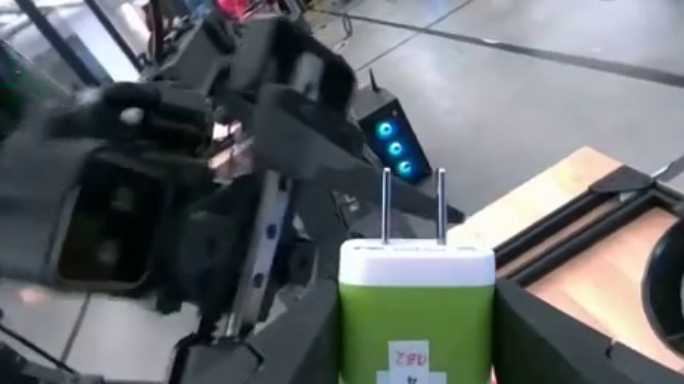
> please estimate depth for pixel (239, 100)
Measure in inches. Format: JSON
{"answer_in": 7.3}
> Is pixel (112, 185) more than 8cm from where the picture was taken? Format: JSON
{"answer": true}
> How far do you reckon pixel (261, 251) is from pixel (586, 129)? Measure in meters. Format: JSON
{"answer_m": 2.458}
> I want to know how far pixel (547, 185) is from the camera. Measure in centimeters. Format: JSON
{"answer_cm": 73.7}
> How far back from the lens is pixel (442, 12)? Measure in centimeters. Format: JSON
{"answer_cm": 514.6}
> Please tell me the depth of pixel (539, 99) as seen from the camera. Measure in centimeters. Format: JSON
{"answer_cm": 278.8}
